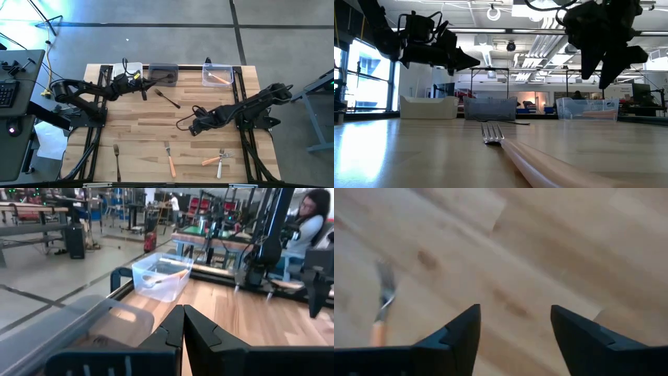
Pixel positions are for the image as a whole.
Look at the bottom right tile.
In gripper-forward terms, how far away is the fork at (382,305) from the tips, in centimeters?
12.2 cm.
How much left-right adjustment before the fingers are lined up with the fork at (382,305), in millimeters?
Left 189 mm.
